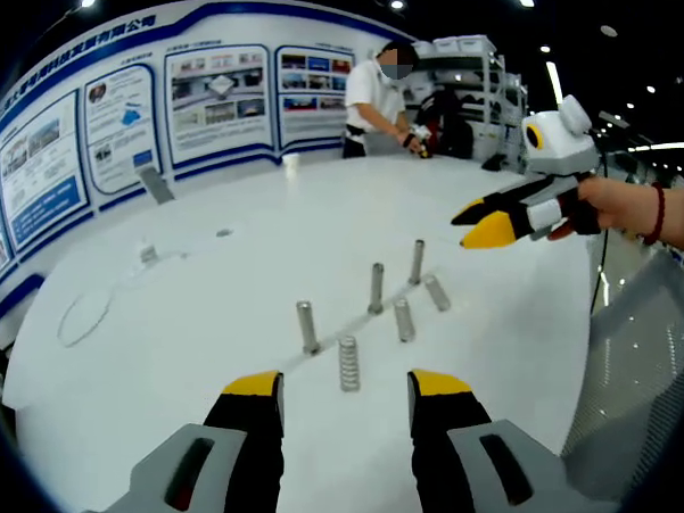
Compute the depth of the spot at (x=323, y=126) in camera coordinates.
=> approximately 231.7 centimeters
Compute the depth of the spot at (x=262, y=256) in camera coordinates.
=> approximately 37.2 centimeters
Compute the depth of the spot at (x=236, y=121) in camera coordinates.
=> approximately 174.0 centimeters
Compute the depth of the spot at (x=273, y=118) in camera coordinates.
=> approximately 194.7 centimeters
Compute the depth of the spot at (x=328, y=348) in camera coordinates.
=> approximately 21.6 centimeters
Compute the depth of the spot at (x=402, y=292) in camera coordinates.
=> approximately 28.2 centimeters
